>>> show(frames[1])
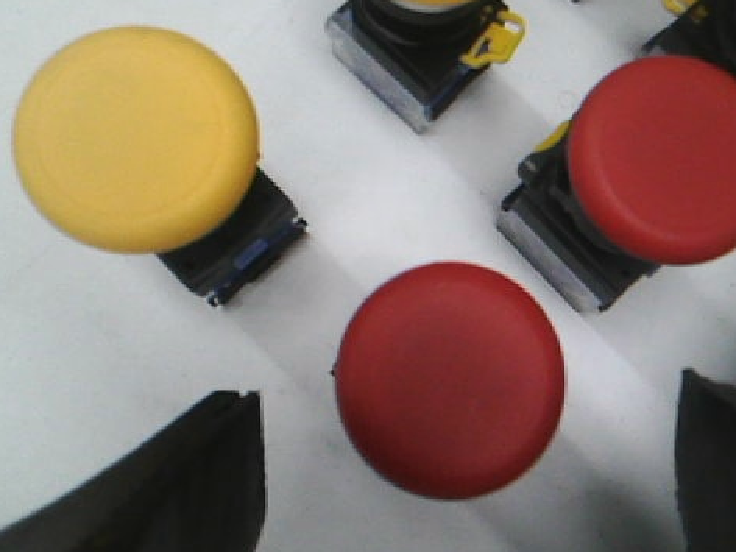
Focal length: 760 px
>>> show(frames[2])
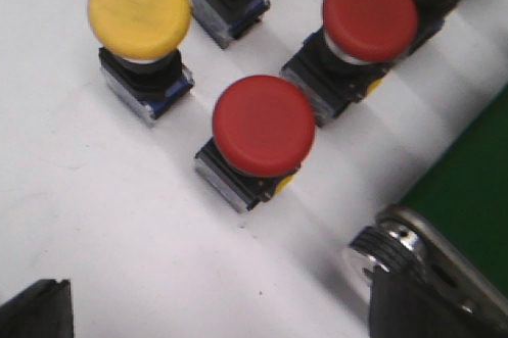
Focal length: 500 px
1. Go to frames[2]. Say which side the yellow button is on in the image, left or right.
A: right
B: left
B
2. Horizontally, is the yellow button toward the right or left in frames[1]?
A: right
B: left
B
